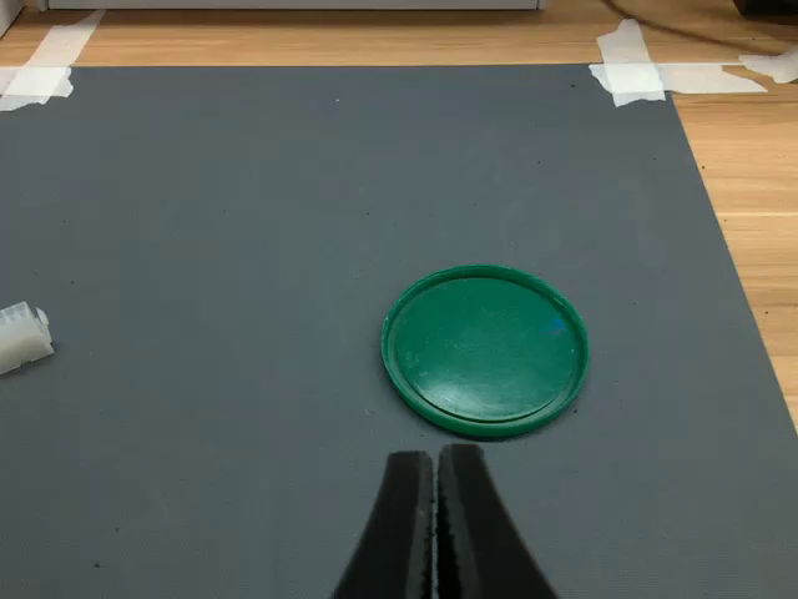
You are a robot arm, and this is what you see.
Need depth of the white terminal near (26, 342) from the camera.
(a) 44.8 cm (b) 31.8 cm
b
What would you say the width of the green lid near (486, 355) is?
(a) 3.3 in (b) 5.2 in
a
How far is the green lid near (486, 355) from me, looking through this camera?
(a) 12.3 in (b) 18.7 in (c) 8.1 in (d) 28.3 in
a
